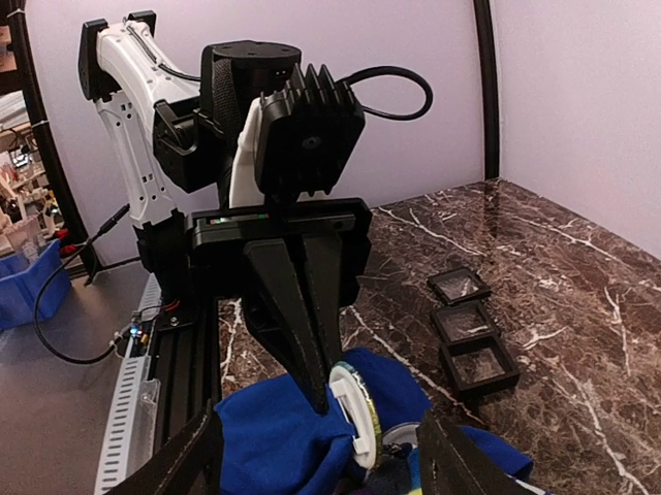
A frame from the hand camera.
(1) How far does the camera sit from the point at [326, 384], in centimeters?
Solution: 13.9 centimeters.
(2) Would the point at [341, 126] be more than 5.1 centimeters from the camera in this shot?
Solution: Yes.
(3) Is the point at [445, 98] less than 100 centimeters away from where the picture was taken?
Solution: Yes.
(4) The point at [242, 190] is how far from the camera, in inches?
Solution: 6.9 inches.
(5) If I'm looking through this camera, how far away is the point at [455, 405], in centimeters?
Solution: 30.9 centimeters.
